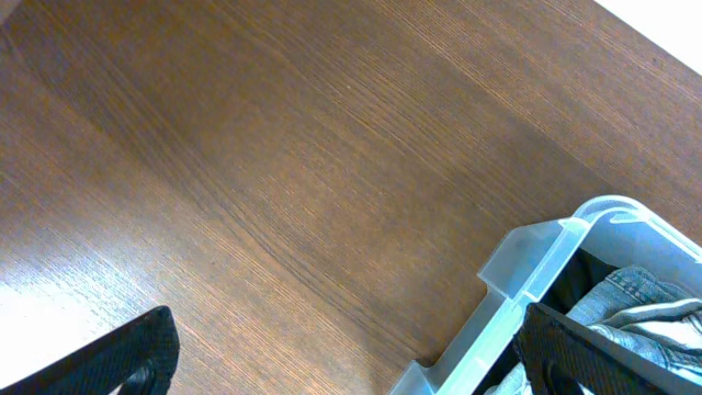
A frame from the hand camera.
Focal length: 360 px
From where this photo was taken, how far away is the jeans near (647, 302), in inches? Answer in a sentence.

I'd estimate 13.0 in.

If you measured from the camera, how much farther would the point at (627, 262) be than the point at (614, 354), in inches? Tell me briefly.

About 9.8 in further away.

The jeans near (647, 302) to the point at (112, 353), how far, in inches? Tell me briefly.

About 16.5 in.

